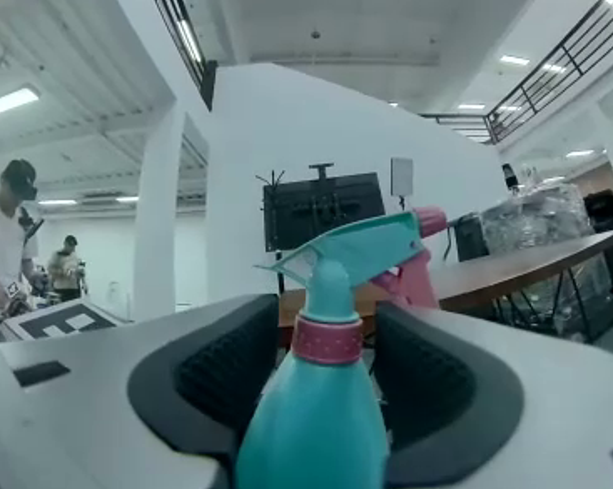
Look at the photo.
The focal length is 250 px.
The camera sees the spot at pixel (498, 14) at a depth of 2.47 m.
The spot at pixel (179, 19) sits 1.89 m from the camera.
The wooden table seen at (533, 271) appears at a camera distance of 0.42 m.
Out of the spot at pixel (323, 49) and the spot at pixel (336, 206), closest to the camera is the spot at pixel (336, 206).
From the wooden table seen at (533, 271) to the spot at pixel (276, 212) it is 1.98 m.
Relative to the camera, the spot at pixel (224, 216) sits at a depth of 2.40 m.
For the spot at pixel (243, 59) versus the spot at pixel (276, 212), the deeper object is the spot at pixel (243, 59).
